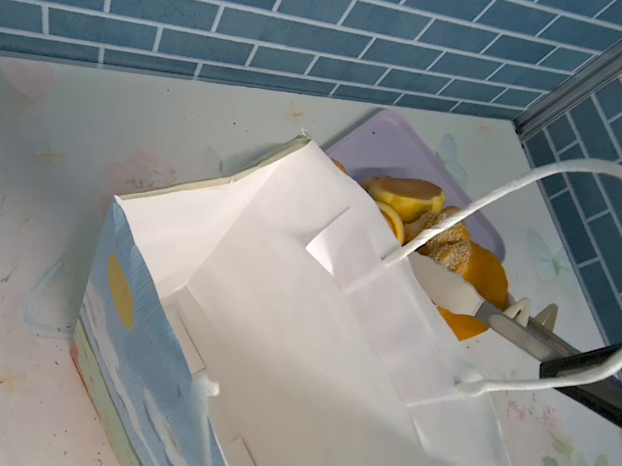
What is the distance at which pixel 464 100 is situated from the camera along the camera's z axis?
0.824 metres

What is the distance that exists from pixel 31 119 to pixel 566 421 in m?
0.753

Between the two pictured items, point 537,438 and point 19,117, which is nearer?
point 19,117

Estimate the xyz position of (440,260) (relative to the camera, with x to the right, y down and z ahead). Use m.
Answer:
(0.123, 0.030, 0.470)

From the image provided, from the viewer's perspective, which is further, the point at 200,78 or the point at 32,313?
the point at 200,78

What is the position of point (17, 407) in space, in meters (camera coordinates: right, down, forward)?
(-0.249, 0.139, 0.319)

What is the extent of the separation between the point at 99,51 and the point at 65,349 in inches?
13.15

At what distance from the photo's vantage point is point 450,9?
62.7 cm

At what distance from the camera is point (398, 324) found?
217 mm

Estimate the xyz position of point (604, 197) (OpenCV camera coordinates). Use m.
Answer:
(0.465, -0.046, 0.838)

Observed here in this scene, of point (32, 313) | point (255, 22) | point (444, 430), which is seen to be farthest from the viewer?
point (255, 22)

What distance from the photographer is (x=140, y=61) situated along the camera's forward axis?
0.529 meters

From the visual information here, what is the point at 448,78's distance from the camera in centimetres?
75.7

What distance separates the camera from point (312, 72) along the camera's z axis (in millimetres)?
648

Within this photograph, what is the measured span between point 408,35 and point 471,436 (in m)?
0.551

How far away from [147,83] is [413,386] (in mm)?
457

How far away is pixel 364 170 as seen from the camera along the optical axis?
63.8cm

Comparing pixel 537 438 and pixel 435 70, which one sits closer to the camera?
pixel 537 438

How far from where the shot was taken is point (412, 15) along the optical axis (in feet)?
2.016

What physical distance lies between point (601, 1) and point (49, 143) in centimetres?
73.3

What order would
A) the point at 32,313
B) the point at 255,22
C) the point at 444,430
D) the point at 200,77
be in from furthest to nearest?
1. the point at 200,77
2. the point at 255,22
3. the point at 32,313
4. the point at 444,430

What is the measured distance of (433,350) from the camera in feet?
0.695

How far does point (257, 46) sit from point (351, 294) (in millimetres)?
435
